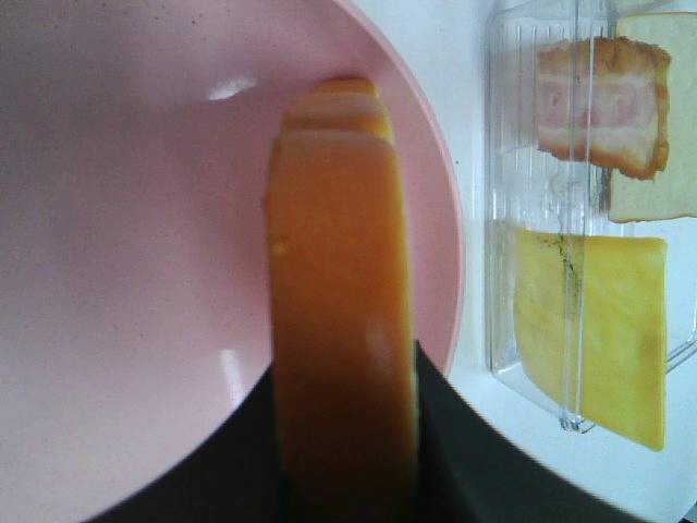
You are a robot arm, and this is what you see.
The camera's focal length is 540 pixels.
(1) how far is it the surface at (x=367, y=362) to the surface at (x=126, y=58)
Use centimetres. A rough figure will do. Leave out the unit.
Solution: 12
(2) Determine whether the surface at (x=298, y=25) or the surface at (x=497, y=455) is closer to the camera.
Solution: surface at (x=497, y=455)
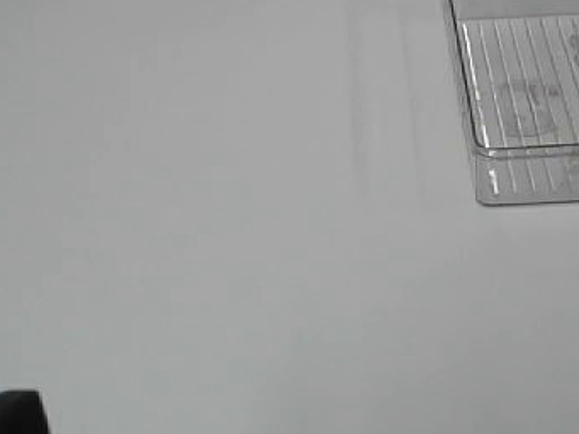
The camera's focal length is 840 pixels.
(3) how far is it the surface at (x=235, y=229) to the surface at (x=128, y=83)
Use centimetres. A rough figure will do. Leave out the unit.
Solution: 15
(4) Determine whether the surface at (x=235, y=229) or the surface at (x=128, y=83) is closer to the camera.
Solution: surface at (x=235, y=229)
